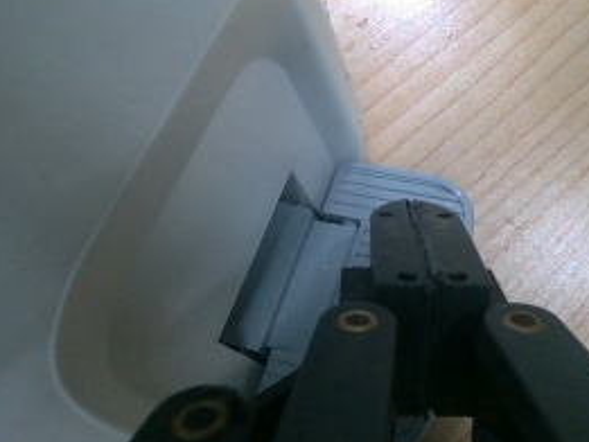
Find the ribbed grey foot pedal. Give the pixel, then the depth in metres. It may not be in the frame, in which case answer "not visible". (x=414, y=188), 0.110 m
How far off is the point at (x=436, y=264) from whoever took this picture, in metres? 0.078
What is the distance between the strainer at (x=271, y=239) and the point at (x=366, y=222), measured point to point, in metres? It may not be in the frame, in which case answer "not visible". not visible
